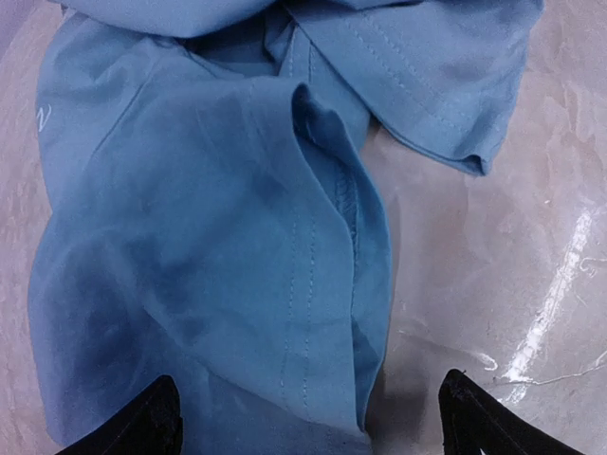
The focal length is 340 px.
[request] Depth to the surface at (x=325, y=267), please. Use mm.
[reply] approx. 107 mm
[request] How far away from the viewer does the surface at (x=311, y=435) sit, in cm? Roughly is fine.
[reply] approx. 11 cm
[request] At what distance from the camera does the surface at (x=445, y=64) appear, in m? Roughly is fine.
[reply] approx. 0.12 m
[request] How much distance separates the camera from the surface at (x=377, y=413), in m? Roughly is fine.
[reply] approx. 0.11 m
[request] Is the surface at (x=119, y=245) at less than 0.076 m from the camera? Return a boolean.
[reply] false
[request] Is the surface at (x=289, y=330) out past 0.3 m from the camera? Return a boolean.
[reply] false
